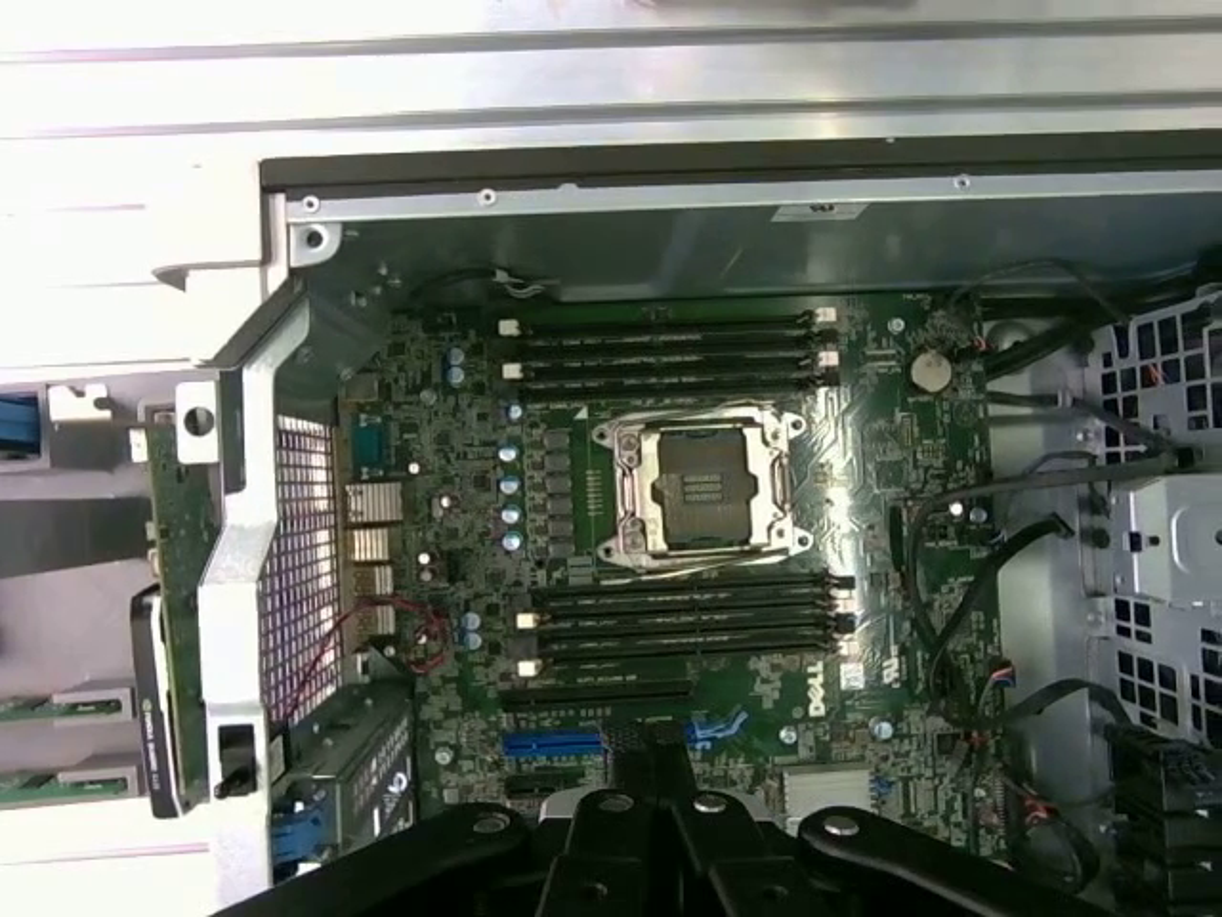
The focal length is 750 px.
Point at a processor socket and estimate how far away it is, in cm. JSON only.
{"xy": [701, 476], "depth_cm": 35.8}
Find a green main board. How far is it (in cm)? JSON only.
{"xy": [888, 444], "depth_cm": 36.3}
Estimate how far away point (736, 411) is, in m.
0.36
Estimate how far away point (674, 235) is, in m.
0.25
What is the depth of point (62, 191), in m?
0.38
